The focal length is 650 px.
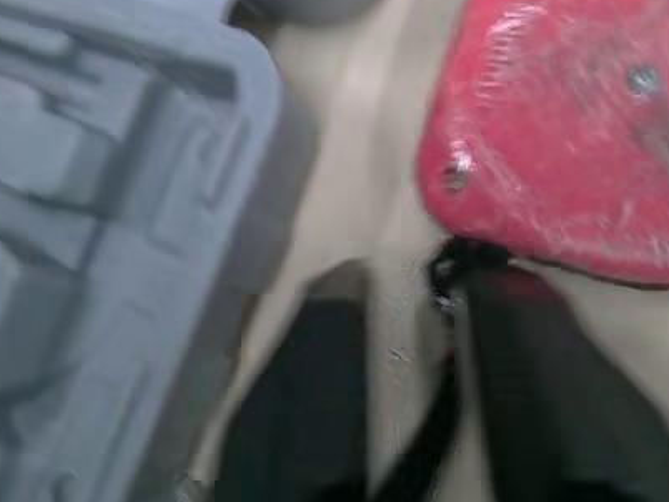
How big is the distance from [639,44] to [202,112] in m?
0.079

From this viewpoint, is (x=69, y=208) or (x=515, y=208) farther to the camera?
(x=69, y=208)

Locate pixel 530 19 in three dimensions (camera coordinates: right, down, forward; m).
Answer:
(0.030, -0.036, 0.099)

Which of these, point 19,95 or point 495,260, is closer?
point 495,260

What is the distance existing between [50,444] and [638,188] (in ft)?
0.391

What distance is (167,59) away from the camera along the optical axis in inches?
4.95

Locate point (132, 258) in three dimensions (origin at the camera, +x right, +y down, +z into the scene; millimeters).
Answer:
(-41, 1, 133)

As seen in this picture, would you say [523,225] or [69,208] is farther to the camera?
[69,208]

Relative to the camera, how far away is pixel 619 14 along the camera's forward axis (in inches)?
3.71

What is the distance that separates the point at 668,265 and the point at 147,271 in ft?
0.307

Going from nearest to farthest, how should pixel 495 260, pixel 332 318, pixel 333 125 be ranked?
pixel 332 318 → pixel 495 260 → pixel 333 125

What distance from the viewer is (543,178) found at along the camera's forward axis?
0.096 metres

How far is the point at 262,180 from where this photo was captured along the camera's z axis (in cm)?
11.0

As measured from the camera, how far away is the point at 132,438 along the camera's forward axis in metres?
0.109

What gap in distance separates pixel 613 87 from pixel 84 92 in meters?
0.108

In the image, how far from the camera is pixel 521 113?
3.83 inches

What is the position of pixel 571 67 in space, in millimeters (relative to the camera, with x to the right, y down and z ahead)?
(36, -28, 96)

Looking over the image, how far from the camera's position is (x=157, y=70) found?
0.431 ft

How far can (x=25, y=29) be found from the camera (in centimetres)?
14.8

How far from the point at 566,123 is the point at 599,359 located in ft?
0.128

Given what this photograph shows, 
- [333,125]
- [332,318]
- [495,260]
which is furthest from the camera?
[333,125]

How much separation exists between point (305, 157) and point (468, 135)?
3.2 cm

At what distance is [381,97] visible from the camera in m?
0.123
